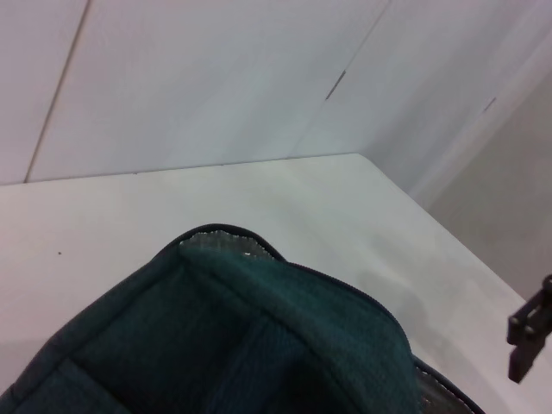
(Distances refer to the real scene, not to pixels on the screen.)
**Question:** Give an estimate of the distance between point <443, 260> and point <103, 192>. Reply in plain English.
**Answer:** Between point <443, 260> and point <103, 192>, the distance is 49.7 cm.

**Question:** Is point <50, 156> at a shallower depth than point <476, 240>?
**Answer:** yes

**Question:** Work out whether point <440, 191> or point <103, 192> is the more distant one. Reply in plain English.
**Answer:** Given point <440, 191> and point <103, 192>, the farther one from the lens is point <440, 191>.

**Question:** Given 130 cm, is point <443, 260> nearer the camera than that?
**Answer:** yes

